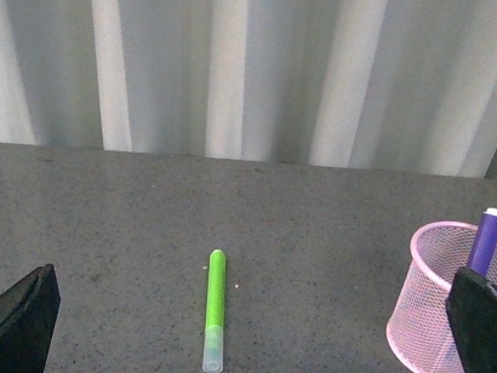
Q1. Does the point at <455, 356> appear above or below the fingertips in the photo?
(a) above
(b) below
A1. b

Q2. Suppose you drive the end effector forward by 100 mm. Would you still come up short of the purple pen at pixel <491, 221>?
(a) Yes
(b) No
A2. a

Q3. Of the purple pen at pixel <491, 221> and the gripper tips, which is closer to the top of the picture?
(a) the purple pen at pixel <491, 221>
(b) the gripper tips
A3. a

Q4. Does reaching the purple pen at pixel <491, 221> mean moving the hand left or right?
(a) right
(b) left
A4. a

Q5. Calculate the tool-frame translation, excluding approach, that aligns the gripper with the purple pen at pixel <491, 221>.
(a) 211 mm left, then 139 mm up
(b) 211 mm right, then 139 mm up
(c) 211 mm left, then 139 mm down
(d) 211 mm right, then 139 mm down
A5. d

